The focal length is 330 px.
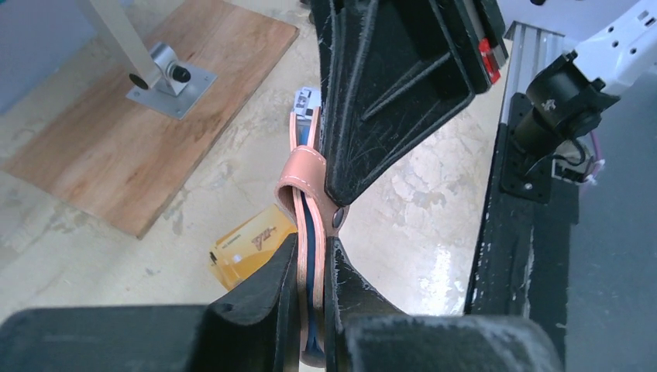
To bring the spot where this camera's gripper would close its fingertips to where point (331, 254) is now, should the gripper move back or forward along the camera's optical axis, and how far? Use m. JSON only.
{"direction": "back", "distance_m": 0.034}

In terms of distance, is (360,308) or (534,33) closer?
(360,308)

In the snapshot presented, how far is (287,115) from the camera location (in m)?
0.521

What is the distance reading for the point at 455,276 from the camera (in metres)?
0.421

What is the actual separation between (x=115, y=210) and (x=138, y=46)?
208 mm

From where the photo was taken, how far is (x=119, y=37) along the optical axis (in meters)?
0.386

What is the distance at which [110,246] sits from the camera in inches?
16.12

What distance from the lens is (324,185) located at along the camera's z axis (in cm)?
13.5

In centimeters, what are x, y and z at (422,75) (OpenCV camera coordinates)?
(3.8, -4.9, 14.4)

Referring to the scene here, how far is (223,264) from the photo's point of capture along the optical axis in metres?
0.380

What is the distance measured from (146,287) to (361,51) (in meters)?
0.388

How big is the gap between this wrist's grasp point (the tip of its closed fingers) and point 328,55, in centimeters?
8.4

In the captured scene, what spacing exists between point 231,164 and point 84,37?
36.8 cm

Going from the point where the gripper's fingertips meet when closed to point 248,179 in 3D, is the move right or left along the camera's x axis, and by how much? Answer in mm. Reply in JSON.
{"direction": "left", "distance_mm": 111}

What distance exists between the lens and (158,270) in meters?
0.400

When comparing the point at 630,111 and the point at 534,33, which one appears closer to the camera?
the point at 630,111

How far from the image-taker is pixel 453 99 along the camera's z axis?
0.152 meters

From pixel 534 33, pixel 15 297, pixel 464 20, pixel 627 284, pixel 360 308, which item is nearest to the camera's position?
pixel 360 308

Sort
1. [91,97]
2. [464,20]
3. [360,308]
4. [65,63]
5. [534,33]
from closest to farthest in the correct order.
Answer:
[360,308], [464,20], [91,97], [65,63], [534,33]

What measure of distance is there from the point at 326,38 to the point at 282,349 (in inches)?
5.19

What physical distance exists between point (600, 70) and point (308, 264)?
0.416m

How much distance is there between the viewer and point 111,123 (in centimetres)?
47.7

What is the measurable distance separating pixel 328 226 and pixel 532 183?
0.450m

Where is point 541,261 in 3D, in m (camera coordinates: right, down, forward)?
(0.270, 0.094, 0.427)

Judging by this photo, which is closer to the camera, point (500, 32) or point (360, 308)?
point (360, 308)

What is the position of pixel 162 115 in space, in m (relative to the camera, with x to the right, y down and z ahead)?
(-0.254, -0.109, 0.489)

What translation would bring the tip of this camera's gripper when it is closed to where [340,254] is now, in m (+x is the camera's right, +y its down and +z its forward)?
(0.010, -0.001, -0.032)
